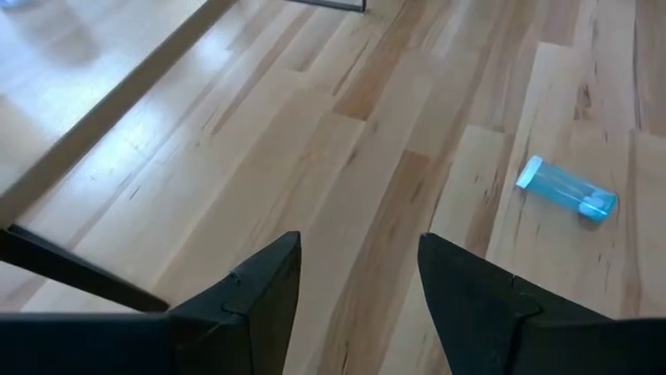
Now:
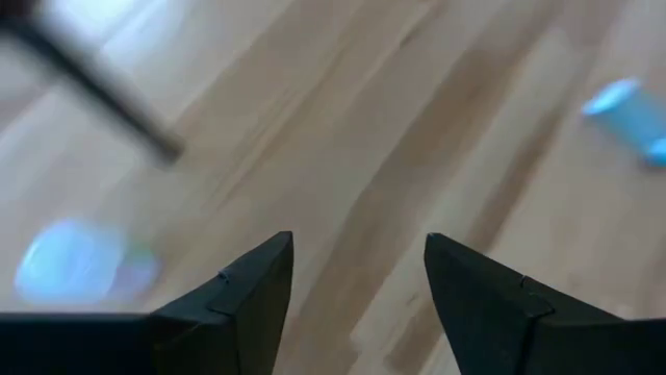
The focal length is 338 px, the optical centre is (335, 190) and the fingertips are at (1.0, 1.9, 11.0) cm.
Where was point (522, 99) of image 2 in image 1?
[461, 182]
